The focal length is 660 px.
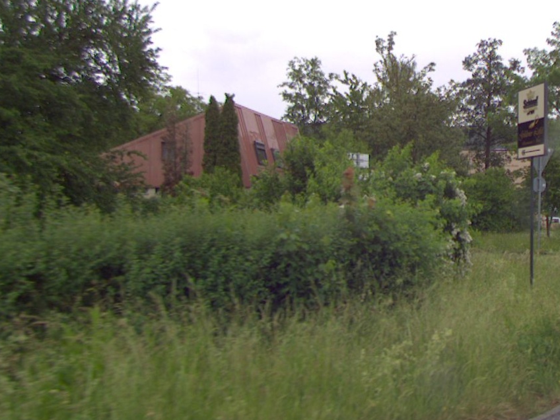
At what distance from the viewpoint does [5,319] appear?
4.98m

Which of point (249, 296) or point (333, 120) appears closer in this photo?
point (249, 296)

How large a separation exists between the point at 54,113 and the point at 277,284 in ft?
44.7

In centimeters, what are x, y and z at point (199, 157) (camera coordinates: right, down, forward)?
(-460, -297, 3988)

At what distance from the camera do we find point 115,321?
205 inches

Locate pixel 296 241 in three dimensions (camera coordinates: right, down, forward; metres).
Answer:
(0.17, 0.28, 6.23)

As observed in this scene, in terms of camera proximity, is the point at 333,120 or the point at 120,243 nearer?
the point at 120,243

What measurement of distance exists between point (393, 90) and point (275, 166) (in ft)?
11.8

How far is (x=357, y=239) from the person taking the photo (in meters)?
6.65

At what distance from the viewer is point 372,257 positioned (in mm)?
6655

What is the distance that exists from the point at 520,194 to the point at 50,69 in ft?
81.1

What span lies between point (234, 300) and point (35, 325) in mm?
1519

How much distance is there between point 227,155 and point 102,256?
29467mm

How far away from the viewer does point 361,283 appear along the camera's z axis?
21.5 ft

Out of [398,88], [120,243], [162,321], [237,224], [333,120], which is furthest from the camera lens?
[333,120]

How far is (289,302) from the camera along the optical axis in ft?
20.1

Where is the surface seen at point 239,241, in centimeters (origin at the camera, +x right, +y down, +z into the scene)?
(-34, 27, 589)

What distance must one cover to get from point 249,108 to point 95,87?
78.1 ft

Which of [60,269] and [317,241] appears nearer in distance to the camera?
[60,269]

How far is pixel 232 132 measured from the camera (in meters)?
34.7

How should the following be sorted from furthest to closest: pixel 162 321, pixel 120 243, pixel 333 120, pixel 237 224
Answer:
pixel 333 120 > pixel 237 224 > pixel 120 243 > pixel 162 321

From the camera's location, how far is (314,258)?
6.09 meters

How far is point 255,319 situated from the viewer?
572 cm
